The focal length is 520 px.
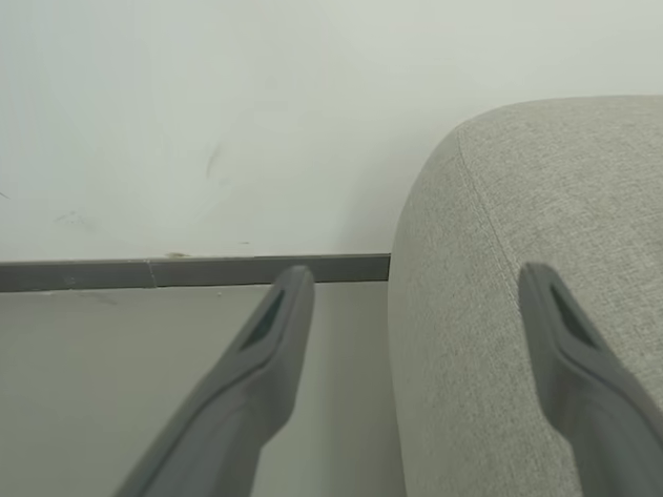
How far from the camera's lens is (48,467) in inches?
21.75

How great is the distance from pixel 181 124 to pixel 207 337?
0.875ft

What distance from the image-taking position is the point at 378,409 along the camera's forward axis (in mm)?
600

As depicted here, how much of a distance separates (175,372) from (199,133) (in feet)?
0.94

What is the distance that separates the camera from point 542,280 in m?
0.10

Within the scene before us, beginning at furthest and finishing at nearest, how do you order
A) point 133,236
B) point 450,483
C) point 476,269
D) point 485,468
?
1. point 133,236
2. point 476,269
3. point 450,483
4. point 485,468

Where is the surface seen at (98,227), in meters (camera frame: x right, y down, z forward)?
(-0.303, -0.025, 0.720)

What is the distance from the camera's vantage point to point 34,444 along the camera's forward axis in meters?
0.57

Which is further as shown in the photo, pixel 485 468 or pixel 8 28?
pixel 8 28

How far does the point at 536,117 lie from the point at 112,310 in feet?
2.00

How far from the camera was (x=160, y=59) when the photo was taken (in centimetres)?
59.2

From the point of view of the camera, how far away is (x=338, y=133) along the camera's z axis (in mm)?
636

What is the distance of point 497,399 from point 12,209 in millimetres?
688

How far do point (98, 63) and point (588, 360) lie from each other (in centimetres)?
62.8

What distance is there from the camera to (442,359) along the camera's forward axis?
0.28m

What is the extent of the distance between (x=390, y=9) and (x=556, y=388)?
21.27 inches

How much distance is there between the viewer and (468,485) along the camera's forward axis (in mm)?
225

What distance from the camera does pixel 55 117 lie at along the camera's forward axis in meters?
0.63

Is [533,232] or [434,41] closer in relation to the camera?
[533,232]

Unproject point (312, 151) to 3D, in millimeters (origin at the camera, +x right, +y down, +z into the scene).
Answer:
(-21, -116, 650)

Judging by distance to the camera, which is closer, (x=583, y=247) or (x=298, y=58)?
(x=583, y=247)

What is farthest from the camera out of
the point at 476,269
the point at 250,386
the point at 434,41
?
the point at 434,41

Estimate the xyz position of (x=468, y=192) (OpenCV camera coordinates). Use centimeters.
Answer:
(8.6, -3.5, 32.3)
